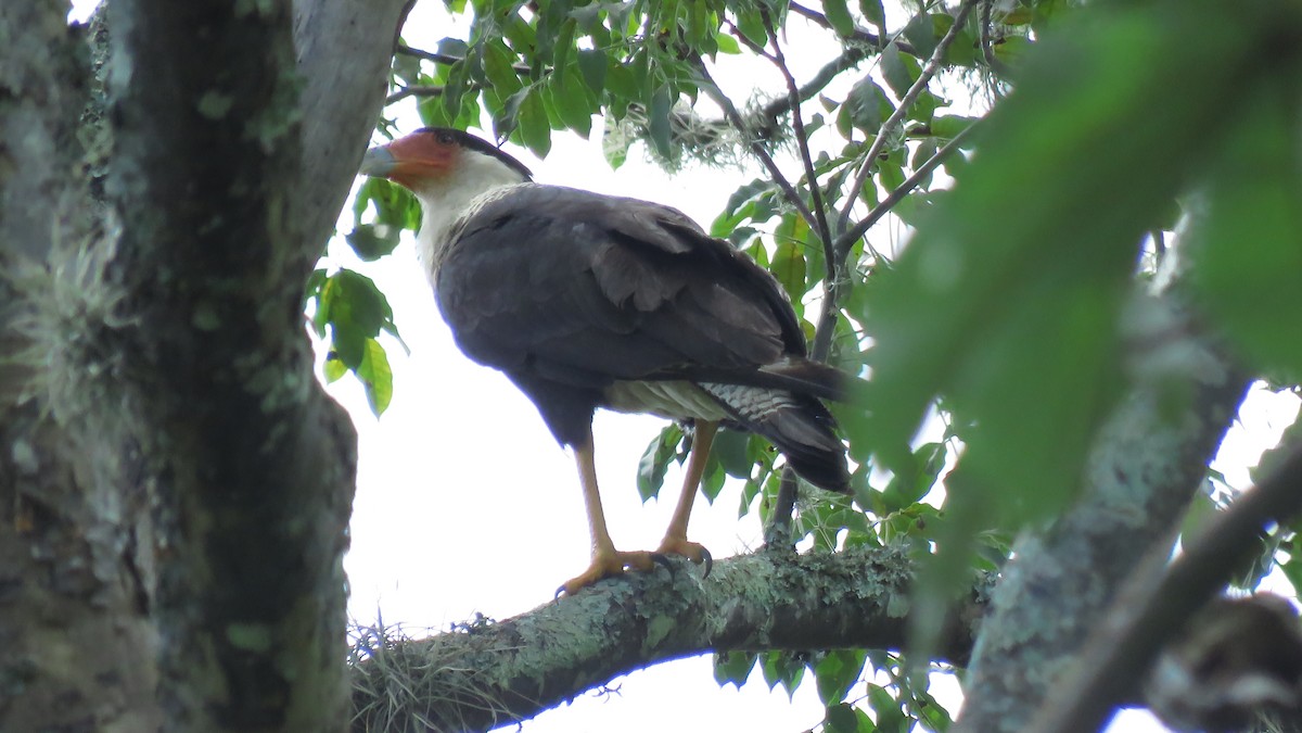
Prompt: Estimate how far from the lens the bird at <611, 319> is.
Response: approximately 1844 mm

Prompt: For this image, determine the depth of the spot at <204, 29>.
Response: approximately 988 mm

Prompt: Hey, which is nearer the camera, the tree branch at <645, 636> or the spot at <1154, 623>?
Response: the spot at <1154, 623>

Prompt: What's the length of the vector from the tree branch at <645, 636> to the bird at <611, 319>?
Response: approximately 360 mm

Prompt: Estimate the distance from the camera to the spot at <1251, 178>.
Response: approximately 732 mm

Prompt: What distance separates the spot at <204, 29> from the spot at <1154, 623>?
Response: approximately 544 mm

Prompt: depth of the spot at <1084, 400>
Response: approximately 736 mm

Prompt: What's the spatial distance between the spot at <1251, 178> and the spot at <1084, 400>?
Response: approximately 101 mm

